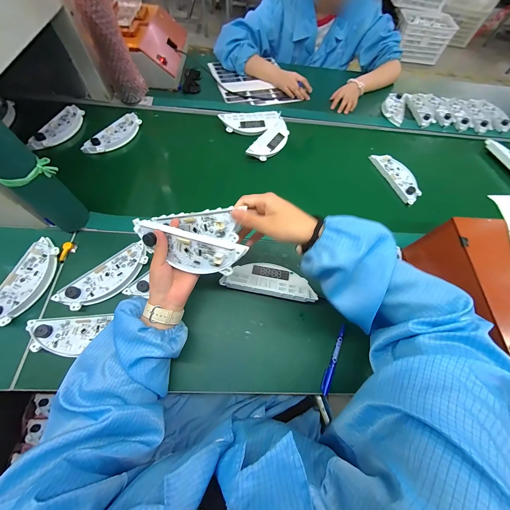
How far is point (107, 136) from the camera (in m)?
0.60
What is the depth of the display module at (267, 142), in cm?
63.9
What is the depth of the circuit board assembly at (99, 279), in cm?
42.8
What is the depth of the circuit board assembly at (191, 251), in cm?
34.4
